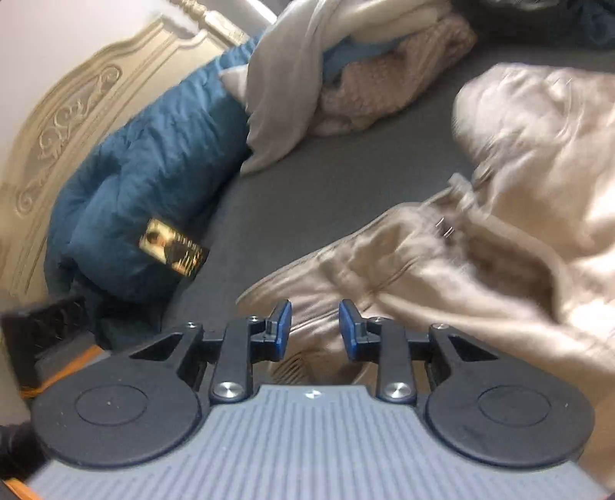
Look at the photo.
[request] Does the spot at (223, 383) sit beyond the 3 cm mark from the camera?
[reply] Yep
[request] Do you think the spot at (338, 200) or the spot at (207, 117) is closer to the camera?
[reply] The spot at (338, 200)
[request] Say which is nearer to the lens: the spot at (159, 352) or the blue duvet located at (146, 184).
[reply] The spot at (159, 352)
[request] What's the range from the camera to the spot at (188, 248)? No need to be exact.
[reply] Around 58 cm
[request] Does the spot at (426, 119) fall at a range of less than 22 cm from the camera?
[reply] Nope
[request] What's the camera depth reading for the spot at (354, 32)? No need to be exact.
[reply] Around 28 cm
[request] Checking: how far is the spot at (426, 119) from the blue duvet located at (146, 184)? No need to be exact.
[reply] Around 57 cm
